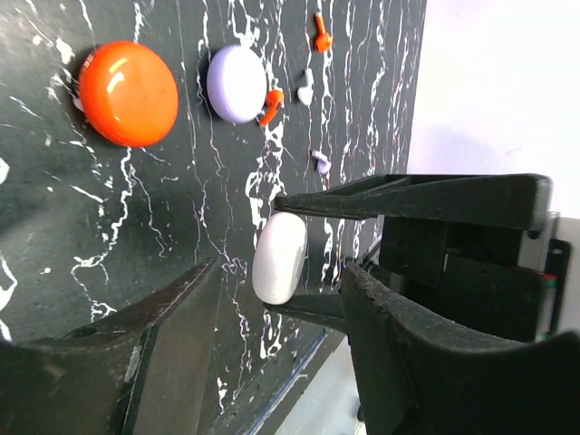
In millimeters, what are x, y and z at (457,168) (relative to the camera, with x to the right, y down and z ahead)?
(364, -109, 740)

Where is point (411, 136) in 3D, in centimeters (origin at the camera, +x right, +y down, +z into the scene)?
(27.5, -17.9, 75.8)

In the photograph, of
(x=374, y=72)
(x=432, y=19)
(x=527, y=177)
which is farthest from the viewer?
(x=432, y=19)

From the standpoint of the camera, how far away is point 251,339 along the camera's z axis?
34.8 centimetres

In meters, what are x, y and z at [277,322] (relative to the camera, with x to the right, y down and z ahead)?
(-0.006, 0.111, 0.387)

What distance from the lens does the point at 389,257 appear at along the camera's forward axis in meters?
0.22

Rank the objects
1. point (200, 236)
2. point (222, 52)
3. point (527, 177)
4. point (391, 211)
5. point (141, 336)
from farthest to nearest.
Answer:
point (200, 236) > point (222, 52) > point (391, 211) > point (527, 177) > point (141, 336)

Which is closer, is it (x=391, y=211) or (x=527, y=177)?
(x=527, y=177)

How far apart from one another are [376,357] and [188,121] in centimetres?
18.6

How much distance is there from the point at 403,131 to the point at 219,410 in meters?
0.56

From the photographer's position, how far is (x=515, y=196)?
0.14 meters

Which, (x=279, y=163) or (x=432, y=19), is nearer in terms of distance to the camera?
(x=279, y=163)

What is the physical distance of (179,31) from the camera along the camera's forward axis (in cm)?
20.5

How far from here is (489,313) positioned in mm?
164

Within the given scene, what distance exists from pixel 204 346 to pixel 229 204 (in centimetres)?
16.8

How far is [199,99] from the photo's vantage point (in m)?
0.23

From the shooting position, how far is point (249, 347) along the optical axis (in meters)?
0.35

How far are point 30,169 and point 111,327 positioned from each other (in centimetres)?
11.6

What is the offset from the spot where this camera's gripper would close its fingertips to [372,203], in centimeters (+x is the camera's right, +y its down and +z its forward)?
(4.5, -2.7, 2.5)

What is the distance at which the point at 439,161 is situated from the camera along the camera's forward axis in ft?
2.47

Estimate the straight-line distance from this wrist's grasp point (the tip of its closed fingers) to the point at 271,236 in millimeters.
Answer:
27

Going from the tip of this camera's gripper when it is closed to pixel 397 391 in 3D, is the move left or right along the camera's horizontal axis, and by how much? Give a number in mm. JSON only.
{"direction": "right", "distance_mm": 25}

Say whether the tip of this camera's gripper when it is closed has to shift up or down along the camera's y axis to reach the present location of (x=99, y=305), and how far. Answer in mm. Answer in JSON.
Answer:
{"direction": "down", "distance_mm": 29}

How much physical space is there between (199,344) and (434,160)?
752 mm

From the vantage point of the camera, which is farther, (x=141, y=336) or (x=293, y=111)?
(x=293, y=111)

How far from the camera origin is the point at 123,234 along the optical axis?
0.661 ft

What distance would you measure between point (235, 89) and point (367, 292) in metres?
0.17
